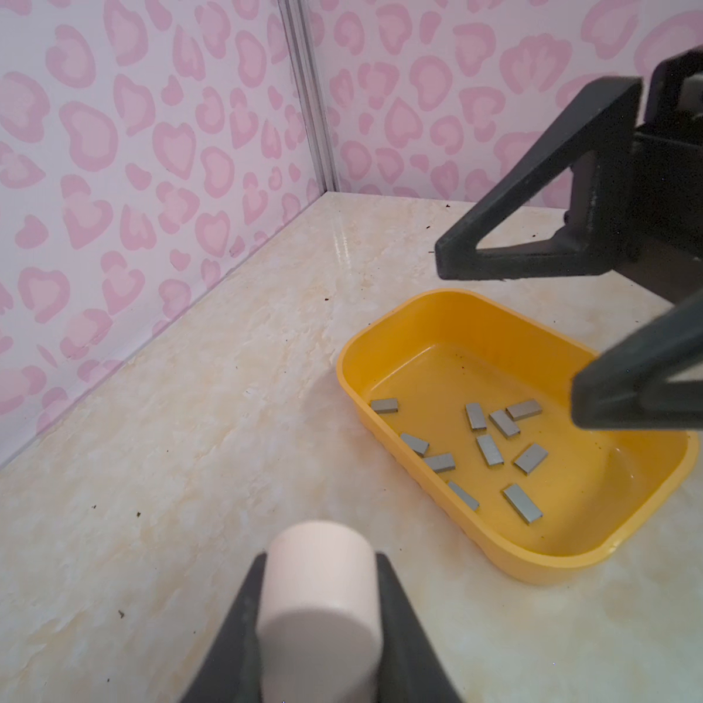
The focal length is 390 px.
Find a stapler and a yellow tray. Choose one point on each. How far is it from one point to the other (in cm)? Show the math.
Stapler: pixel (318, 608), depth ~ 6.2 cm
Yellow tray: pixel (562, 563), depth ~ 21.8 cm
Difference in the image plane ~ 15.4 cm
Depth difference = 21.8 - 6.2 = 15.6 cm
Total distance = sqrt(difference in the image plane**2 + depth difference**2) = sqrt(15.4**2 + 15.6**2) = 21.9 cm
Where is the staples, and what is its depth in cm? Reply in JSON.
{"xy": [490, 450], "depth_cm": 33.5}
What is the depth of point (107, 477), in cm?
42.3
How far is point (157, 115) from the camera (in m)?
0.549
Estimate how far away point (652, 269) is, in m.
0.145
